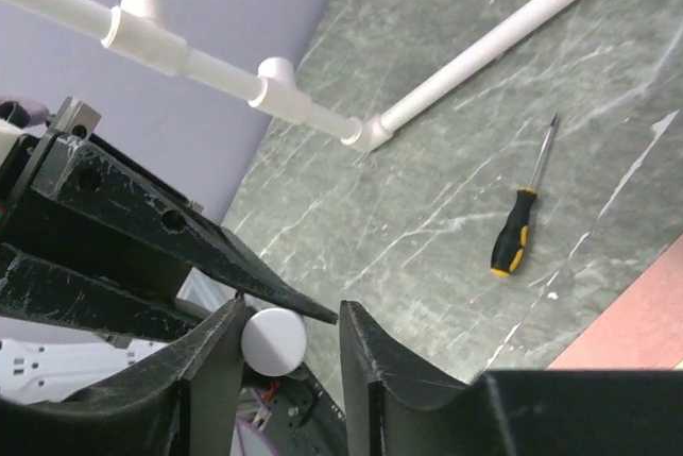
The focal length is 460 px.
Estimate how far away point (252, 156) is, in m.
0.807
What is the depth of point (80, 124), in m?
0.159
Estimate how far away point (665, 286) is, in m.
0.353
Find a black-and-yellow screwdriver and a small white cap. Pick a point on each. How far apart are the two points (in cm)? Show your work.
Black-and-yellow screwdriver: pixel (508, 251), depth ≈ 42.4 cm
Small white cap: pixel (274, 336), depth ≈ 14.3 cm
Gap across the image ≈ 19.4 cm
Depth gap = 42.4 − 14.3 = 28.1 cm
Total distance = √(gap across the image² + depth gap²) = √(19.4² + 28.1²) = 34.1 cm
